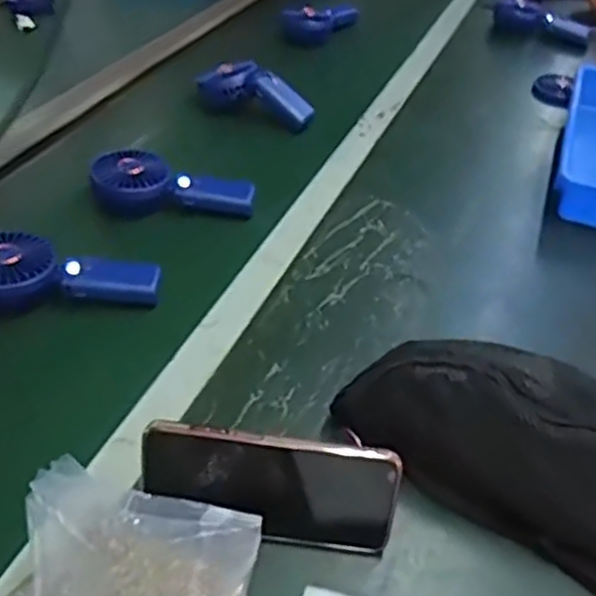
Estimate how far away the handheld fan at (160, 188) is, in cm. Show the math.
Edges: (89, 185), (255, 186)
Physical size ≈ 18.9 cm
Apparent size = √((255 − 89)² + (186 − 185)²) = 166 px
Focal length ≈ 720 px
Distance = focal length × physical size / apparent size = 720 × 18.9 / 166 = 82.0 cm
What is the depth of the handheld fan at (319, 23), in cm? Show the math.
Edges: (280, 19), (358, 17)
Physical size ≈ 14.1 cm
Apparent size = √((358 − 280)² + (19 − 17)²) = 78 px
Distance = focal length × physical size / apparent size = 720 × 14.1 / 78 = 130.2 cm
